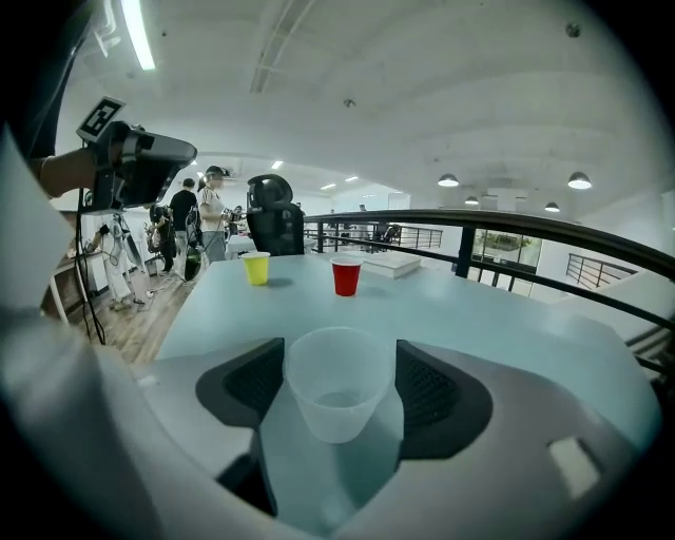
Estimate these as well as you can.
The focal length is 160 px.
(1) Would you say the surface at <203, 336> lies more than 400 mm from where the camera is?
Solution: No.
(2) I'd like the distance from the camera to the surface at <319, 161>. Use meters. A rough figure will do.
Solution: Its depth is about 3.02 m.
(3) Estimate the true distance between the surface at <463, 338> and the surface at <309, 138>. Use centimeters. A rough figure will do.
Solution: They're about 373 cm apart.
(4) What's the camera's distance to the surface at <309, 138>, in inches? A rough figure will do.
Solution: Looks like 107 in.
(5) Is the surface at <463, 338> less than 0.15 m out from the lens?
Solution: No.
